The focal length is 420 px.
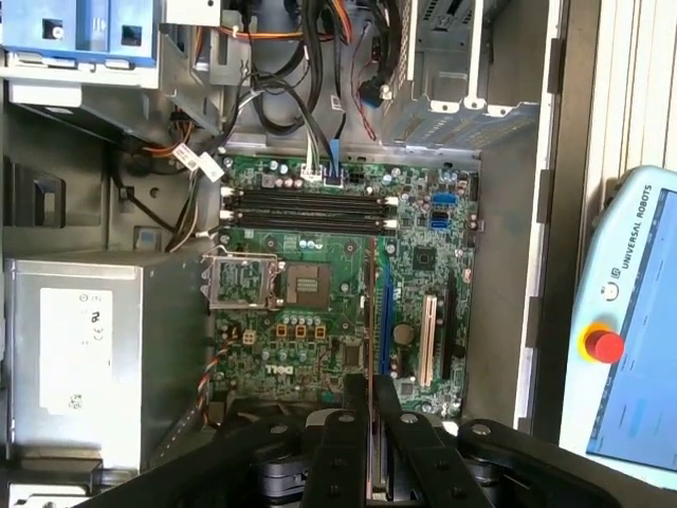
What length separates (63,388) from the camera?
25.5 cm

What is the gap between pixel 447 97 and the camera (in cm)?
40.3

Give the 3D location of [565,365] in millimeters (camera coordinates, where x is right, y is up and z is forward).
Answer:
(138, -65, 252)

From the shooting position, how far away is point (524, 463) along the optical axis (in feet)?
0.308

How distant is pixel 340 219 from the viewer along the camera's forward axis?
0.389m

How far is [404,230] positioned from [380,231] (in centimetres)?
2.6

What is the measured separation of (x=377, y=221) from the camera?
0.389 meters

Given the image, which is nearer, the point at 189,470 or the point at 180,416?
the point at 189,470

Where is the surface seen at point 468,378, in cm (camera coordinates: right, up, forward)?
(12.4, -11.6, 40.2)

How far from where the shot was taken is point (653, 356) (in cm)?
40.0

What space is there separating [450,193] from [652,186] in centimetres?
18.6

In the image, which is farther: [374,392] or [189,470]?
[374,392]

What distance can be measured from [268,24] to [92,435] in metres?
0.365

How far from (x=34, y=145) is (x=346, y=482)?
299mm

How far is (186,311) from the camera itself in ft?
1.104

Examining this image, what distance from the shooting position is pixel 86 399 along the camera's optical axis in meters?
0.256

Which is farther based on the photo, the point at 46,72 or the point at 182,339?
the point at 182,339

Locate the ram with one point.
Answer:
(371, 307)
